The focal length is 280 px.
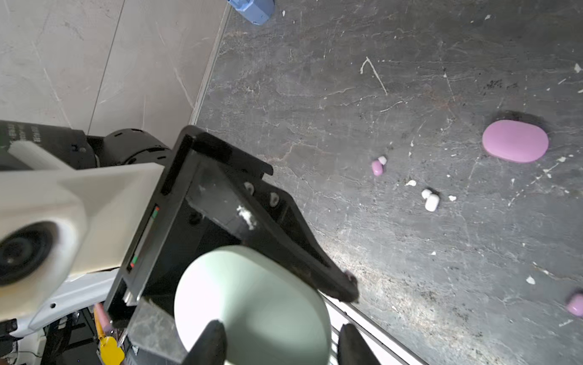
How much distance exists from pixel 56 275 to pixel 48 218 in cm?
2.2

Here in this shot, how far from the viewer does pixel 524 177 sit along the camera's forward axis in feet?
1.11

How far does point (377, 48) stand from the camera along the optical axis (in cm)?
43.6

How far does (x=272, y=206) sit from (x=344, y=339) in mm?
73

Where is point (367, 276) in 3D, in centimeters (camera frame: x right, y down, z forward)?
(11.1, 13.0, 42.7)

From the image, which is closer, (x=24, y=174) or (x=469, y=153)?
(x=24, y=174)

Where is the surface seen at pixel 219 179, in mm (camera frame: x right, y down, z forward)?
(-31, -1, 119)

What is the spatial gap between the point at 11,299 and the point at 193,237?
65 mm

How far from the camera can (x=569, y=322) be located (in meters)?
0.31

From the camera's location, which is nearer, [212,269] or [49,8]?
[212,269]

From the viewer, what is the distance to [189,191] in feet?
0.41

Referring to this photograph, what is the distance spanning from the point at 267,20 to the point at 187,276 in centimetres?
56.4

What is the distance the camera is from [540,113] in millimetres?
333

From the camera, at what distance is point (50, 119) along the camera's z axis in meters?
0.51

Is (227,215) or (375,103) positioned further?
(375,103)

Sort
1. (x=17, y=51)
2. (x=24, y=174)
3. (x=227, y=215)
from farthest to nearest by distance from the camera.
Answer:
(x=17, y=51) > (x=227, y=215) > (x=24, y=174)

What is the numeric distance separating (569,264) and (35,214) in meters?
0.44

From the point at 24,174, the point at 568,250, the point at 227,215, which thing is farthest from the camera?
the point at 568,250

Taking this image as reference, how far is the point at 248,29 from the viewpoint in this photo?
1.921ft

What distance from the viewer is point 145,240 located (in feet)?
0.43

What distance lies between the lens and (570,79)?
1.051 feet

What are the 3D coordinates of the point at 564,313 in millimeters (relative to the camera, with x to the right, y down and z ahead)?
(291, 130, 316)

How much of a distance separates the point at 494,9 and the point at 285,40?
1.058 ft
